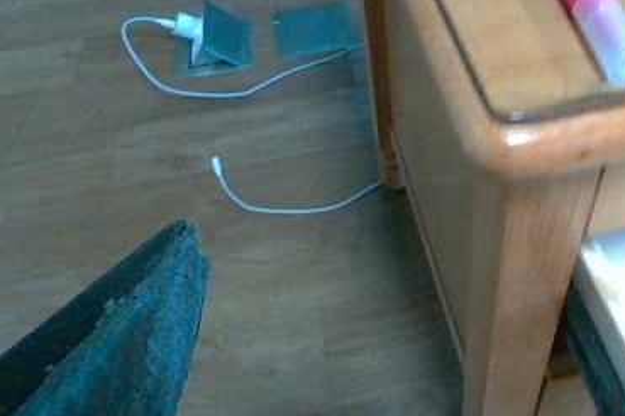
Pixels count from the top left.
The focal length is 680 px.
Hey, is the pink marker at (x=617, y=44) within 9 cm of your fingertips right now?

No.

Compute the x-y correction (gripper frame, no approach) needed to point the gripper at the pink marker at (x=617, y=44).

6.0 cm right and 2.5 cm down.

